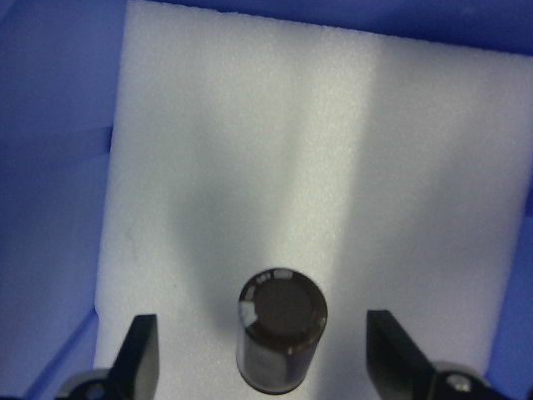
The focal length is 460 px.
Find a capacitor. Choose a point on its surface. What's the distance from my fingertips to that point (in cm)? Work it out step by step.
Where the fingertips would meet: at (260, 331), depth ≈ 16.0 cm
Capacitor: at (281, 306), depth ≈ 15.8 cm
Forward = object depth − fingertip depth = 15.8 − 16.0 = -0.2 cm
Right of the fingertips ≈ 0.7 cm
Down from the fingertips ≈ -0.9 cm
Total distance = √(forward² + right² + down²) = √((-0.2)² + 0.7² + (-0.9)²) = 1.2 cm
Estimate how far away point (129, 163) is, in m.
0.207
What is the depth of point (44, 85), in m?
0.134
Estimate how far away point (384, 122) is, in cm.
20.1
